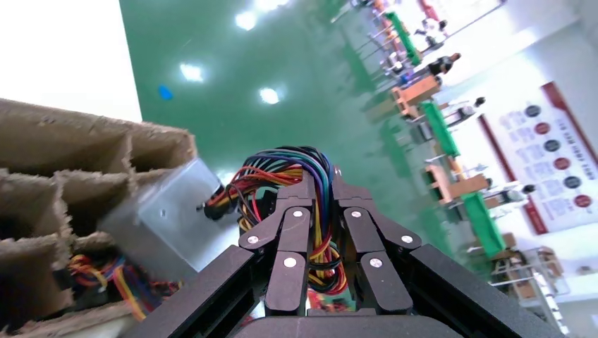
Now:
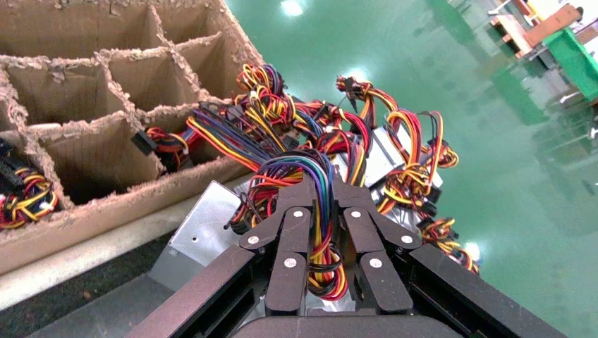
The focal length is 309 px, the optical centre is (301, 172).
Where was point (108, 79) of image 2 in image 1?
[56, 200]
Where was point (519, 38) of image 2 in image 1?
[444, 188]
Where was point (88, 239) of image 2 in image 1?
out of view
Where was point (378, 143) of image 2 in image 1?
hidden
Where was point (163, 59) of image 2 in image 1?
[118, 186]
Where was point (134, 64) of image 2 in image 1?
[88, 188]
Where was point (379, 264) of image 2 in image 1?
on the gripper
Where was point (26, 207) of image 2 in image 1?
out of view
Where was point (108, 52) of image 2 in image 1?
[69, 173]
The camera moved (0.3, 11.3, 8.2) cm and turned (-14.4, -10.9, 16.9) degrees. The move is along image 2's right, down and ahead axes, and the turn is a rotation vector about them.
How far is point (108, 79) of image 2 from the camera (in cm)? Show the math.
Same point in image 1: (56, 200)
Lens distortion: small
Corrected for the turn = (56, 200) rotated by (14.4, 10.9, -16.9) degrees = (148, 178)
Disparity in y = 178 - 79 = 99 px
Pixels from centre = 178 - 172 = 6 px
Depth = (focal length * move down - pixels from centre * move ahead) / disparity = (309 * 11.3 - 6 * 8.2) / 99 = (3491.7 - 49.2) / 99 = 3442.5 / 99 = 34.8 cm
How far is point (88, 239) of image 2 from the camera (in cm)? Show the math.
Same point in image 1: out of view, so can't triangulate
Estimated depth: about 29.7 cm
